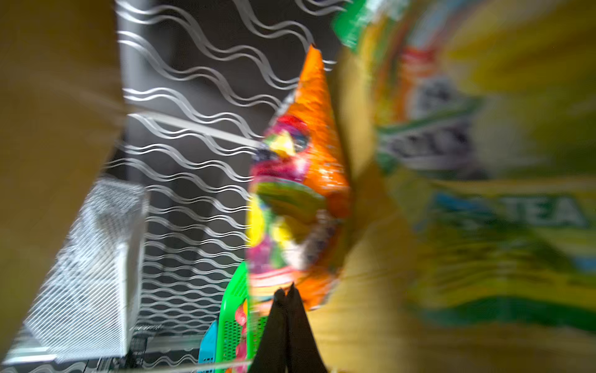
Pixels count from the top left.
Compared with the yellow-green tea packet at <483, 210>, is the orange snack bag at <306, 162> on the right or the left in the picture?
left
hey, quick one: if someone slid the orange snack bag at <306, 162> over to the yellow-green tea packet at <483, 210>, would it be getting closer to the camera or farther from it?
closer
